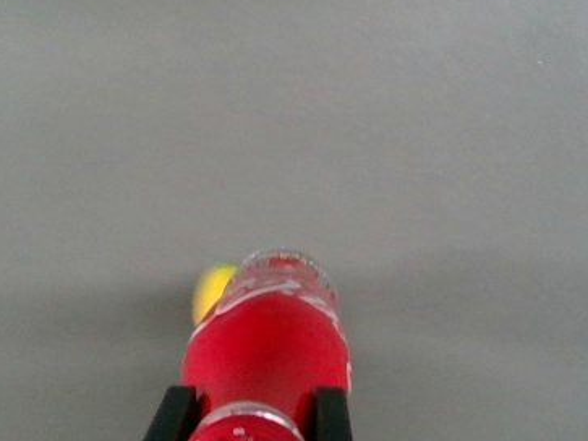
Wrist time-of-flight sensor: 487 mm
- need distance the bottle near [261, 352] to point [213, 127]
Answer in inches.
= 10.1
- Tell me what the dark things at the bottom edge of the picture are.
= They are the black fingers of the gripper.
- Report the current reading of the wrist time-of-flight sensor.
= The wrist time-of-flight sensor reads 487 mm.
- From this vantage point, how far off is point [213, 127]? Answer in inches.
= 15.3
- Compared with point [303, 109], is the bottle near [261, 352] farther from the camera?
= no
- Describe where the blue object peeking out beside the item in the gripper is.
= The object peeking out there is yellow, not blue, and it is on the left side of the held item.
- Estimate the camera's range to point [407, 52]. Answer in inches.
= 14.7
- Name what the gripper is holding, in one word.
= Bottle
